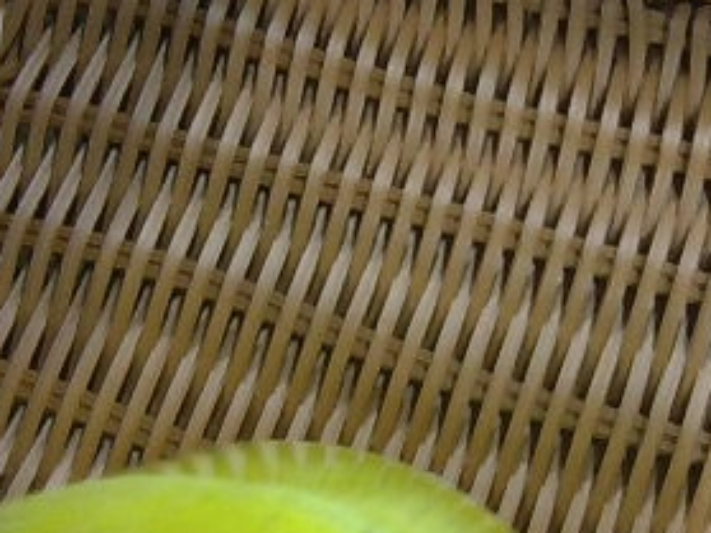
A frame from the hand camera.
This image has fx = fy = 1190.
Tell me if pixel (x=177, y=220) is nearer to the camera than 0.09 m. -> No
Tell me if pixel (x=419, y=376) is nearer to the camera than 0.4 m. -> Yes
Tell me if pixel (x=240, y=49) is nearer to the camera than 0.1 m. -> No
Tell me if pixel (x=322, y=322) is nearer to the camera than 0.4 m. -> Yes
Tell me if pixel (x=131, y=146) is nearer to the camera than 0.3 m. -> Yes
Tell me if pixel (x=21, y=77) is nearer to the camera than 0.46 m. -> Yes
